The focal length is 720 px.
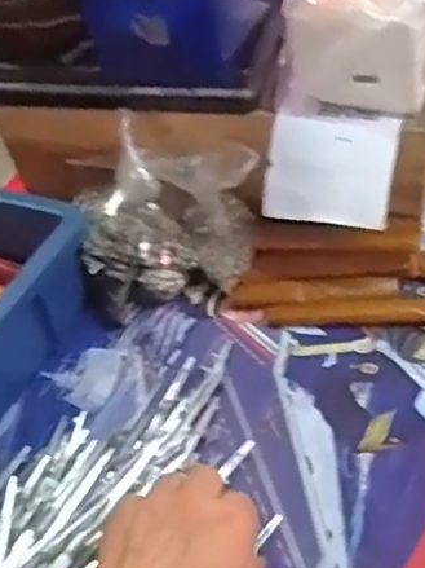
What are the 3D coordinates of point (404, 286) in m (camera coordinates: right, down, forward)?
(0.141, 0.003, 0.525)

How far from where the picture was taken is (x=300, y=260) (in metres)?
0.536

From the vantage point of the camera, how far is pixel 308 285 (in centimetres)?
53.3

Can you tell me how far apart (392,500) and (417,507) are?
0.052 feet

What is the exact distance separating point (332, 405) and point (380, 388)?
34 mm

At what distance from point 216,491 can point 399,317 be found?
0.213 metres

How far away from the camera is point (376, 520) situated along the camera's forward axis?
396 mm

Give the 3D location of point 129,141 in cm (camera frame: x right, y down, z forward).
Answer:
(-5.5, -9.3, 53.9)

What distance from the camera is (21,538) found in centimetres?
40.6

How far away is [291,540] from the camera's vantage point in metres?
0.392

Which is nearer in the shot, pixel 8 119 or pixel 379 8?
pixel 379 8

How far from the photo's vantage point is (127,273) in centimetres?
54.1

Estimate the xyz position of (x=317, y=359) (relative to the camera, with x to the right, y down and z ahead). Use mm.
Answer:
(73, 53, 497)

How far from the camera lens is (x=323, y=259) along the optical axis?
52.9cm

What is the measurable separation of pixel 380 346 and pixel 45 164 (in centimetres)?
33.5

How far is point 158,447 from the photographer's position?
0.436 metres

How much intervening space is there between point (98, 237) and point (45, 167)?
0.133 meters

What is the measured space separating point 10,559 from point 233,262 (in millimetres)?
259

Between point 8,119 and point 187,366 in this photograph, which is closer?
point 187,366

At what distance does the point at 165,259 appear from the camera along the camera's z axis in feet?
1.789
